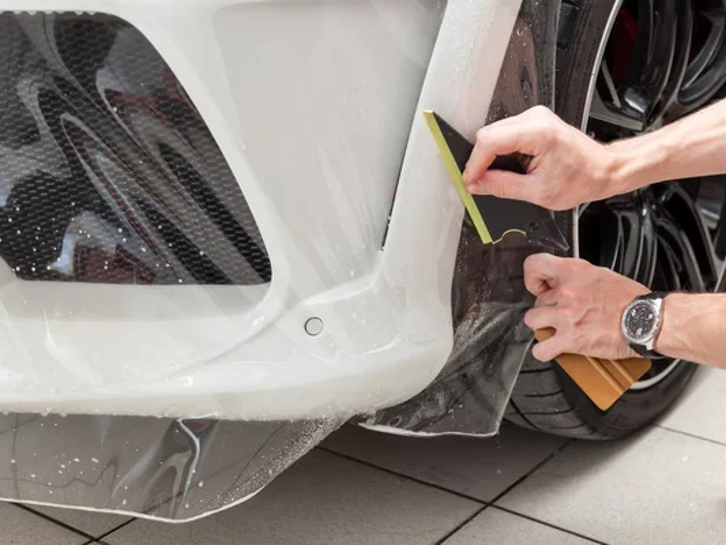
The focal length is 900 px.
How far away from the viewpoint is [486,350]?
3.55ft

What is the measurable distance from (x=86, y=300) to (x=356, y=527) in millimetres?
542

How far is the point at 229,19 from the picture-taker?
2.60 feet

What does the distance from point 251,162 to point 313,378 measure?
0.22 metres

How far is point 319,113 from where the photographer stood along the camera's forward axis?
85cm

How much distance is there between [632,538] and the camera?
1233 mm

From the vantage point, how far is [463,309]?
3.26ft

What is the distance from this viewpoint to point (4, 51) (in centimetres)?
87

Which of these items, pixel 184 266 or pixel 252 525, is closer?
pixel 184 266

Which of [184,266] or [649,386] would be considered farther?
[649,386]

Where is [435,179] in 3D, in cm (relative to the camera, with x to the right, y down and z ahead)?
(7, -9, 88)

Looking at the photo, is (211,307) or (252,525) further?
(252,525)

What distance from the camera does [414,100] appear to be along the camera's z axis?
2.90ft

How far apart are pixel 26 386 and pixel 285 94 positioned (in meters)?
0.38

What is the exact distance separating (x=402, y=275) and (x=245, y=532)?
0.54 meters

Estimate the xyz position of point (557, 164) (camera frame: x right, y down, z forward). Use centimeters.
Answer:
(20, -11, 93)

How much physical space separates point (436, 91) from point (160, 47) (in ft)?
0.86

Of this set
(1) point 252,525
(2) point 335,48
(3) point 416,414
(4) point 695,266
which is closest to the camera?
(2) point 335,48

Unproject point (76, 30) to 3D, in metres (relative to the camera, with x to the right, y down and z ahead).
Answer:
(-0.27, -0.23, 0.84)

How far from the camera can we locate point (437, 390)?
103cm

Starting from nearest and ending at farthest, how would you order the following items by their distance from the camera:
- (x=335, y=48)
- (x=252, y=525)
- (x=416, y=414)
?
(x=335, y=48)
(x=416, y=414)
(x=252, y=525)

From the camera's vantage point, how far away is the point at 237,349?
0.88m

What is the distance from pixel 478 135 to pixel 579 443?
2.58 feet
